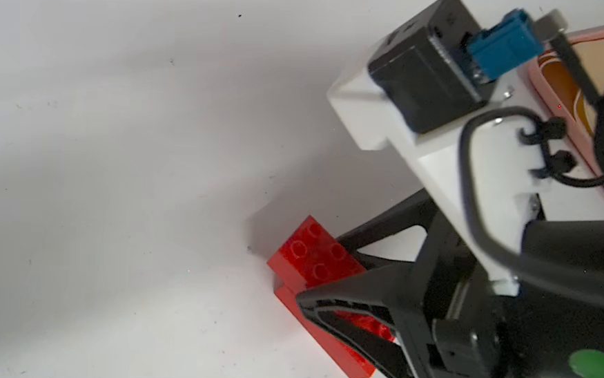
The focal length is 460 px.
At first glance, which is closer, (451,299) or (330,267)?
(451,299)

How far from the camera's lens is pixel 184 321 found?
25.7 centimetres

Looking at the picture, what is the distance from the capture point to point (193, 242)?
27.7 cm

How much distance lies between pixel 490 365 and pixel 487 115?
3.22 inches

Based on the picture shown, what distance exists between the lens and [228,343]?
0.26m

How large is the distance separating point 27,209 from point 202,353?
0.410 feet

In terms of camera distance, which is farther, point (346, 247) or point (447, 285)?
point (346, 247)

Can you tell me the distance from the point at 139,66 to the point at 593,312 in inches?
10.65

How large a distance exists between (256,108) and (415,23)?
0.18 metres

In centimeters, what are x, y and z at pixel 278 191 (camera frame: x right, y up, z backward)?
(-1.8, -0.1, -31.8)

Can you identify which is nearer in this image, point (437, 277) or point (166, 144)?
point (437, 277)

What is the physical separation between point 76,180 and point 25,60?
0.09 metres

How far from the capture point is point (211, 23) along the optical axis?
353mm

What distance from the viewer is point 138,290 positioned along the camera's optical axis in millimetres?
252

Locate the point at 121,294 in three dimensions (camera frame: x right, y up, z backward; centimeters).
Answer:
(-10.1, -5.5, -24.6)

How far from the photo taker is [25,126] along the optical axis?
257mm

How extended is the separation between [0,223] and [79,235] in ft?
0.14

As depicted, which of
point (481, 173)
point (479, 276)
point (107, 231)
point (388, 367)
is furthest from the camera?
point (107, 231)

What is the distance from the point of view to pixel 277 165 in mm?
326

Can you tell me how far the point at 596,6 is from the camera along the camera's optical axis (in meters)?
0.59

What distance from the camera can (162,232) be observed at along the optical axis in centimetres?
27.1

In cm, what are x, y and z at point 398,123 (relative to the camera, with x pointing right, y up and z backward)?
(3.1, 2.1, -16.9)

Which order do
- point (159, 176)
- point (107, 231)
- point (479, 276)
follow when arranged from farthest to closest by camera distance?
point (159, 176), point (107, 231), point (479, 276)
